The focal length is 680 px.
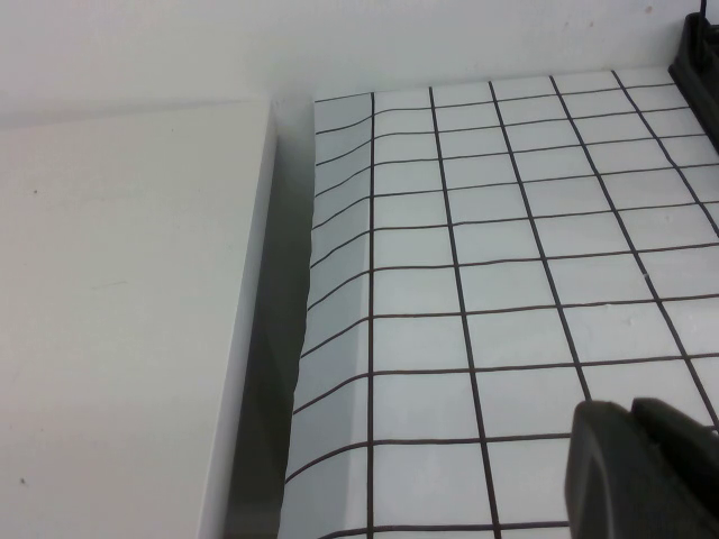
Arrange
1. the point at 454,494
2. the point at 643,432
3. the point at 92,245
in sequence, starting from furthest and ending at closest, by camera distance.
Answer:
the point at 92,245, the point at 454,494, the point at 643,432

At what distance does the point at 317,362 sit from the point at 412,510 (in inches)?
3.92

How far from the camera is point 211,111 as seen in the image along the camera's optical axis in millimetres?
538

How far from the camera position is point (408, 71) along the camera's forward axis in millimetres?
523

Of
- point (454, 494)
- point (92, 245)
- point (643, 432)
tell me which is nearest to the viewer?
point (643, 432)

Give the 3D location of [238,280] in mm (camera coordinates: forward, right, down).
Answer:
(376, -68, 2)

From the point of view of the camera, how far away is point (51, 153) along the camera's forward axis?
1.671 feet

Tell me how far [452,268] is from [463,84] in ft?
0.721

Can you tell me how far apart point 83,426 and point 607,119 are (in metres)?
0.375

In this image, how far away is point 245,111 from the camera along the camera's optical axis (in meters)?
0.532

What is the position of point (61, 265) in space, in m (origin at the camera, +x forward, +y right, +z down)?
(0.401, -0.175, -0.006)

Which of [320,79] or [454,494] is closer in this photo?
[454,494]

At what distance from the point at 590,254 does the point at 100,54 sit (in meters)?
0.380

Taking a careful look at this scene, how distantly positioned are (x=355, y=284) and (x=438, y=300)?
4.9cm

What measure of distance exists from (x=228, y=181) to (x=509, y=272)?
202 millimetres

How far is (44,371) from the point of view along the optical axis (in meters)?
0.336

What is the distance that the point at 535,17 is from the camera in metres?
0.496

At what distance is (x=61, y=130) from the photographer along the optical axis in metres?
0.536

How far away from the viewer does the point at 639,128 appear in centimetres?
45.6

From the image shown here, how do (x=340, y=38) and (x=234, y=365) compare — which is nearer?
(x=234, y=365)

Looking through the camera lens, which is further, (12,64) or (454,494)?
(12,64)

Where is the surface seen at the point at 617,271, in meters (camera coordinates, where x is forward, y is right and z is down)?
(0.352, 0.130, -0.002)

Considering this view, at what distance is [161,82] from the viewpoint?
0.527 metres
